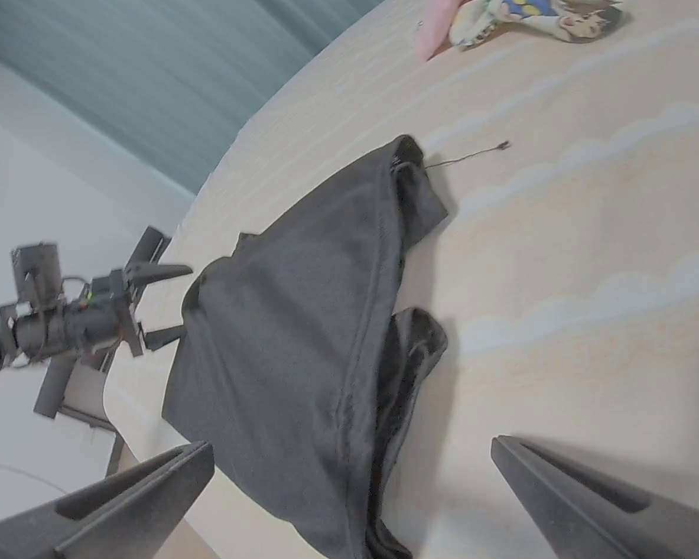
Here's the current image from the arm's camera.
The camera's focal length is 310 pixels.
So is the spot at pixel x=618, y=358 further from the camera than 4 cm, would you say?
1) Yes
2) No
1
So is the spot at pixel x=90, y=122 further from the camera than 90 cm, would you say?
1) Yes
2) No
1
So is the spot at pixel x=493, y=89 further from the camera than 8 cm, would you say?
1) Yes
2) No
1
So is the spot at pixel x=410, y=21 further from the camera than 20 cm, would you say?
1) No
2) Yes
2
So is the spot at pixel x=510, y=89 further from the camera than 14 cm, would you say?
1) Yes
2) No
1
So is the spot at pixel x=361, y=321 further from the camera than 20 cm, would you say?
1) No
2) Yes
1
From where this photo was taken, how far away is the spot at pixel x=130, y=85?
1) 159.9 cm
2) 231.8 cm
1
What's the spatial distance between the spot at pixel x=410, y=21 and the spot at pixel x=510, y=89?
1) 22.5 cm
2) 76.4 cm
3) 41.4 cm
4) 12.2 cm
3
